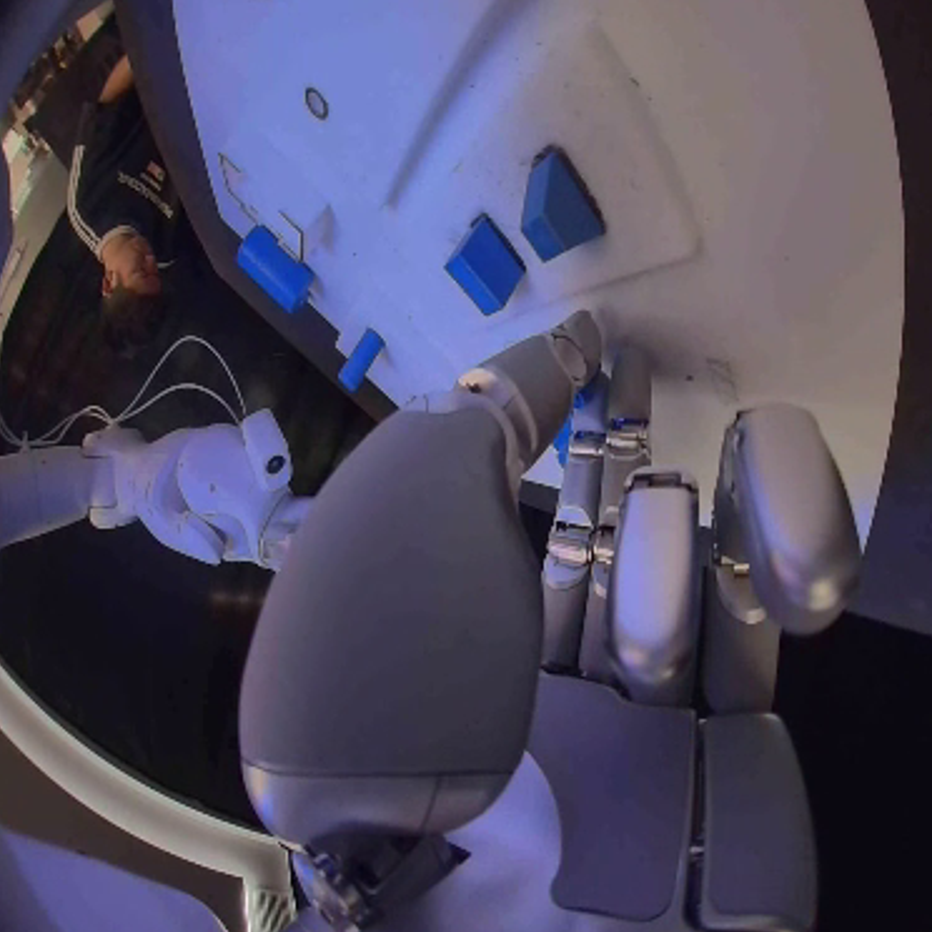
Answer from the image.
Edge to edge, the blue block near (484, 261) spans 2 centimeters.
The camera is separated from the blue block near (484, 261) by 10 centimeters.
